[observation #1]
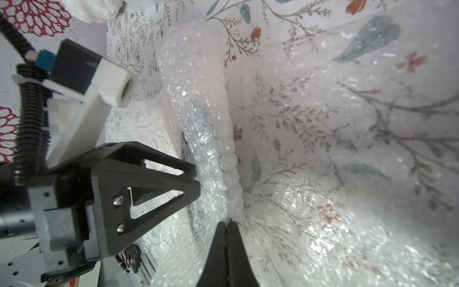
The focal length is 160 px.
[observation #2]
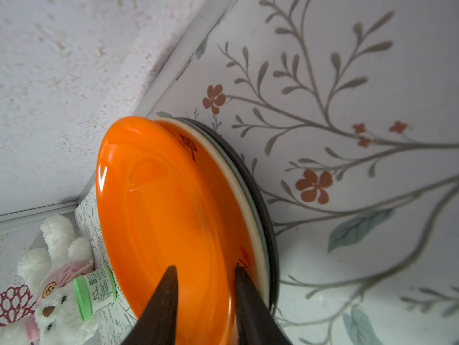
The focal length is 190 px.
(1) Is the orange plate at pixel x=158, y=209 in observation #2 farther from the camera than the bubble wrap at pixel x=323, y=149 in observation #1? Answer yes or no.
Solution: Yes.
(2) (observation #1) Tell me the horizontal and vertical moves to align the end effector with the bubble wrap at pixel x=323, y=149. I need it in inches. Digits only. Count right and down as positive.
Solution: [2.9, -1.1]
